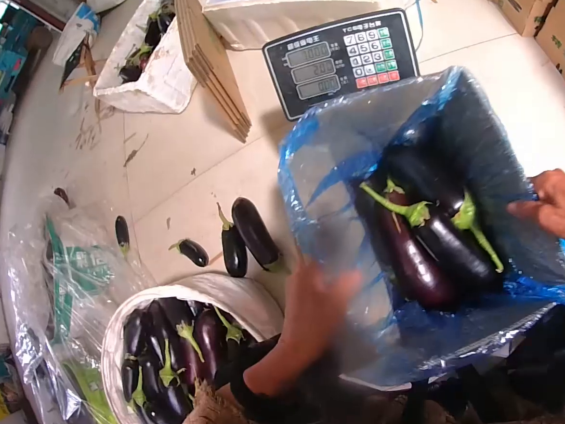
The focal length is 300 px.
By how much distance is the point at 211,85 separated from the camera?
0.643 meters

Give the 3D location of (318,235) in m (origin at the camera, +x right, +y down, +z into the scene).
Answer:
(0.038, 0.025, 0.312)

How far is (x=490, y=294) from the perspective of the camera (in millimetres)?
297

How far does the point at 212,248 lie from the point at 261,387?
26.36 inches

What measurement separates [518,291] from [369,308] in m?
0.189

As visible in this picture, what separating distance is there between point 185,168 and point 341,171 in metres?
0.760

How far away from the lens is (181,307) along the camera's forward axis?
707 millimetres

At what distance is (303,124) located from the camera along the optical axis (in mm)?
343

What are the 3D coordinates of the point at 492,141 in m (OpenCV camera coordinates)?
(0.232, -0.085, 0.267)

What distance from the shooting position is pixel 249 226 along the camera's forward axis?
80.0cm

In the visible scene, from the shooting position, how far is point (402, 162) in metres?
0.429

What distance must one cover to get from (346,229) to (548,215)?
22.9 cm

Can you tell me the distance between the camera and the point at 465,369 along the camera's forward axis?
38.2 cm

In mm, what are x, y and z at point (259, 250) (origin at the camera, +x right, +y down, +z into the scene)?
(-63, 101, 778)

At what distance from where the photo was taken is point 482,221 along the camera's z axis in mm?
332

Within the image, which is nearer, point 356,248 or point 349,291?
point 349,291

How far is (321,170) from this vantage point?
1.195 ft

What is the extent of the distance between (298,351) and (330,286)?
75mm

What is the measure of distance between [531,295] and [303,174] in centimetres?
30.4
